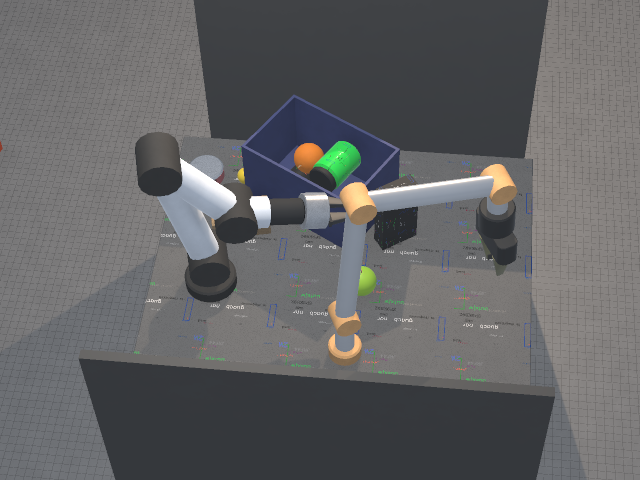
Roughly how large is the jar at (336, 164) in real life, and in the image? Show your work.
True span ~ 12.3 cm
Endpoints: (317, 184), (355, 147)
Span in the image = sqrt((355 - 317)**2 + (184 - 147)**2) = 53 px
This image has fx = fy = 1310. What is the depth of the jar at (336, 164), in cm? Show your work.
Distance = focal length * true span / span in the image = 1310 * 12.3 / 53 = 304.0 cm
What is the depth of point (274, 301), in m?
2.91
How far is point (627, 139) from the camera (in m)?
4.12
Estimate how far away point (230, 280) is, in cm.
290.2
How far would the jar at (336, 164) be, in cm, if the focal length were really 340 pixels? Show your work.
Distance = focal length * true span / span in the image = 340 * 12.3 / 53 = 78.9 cm
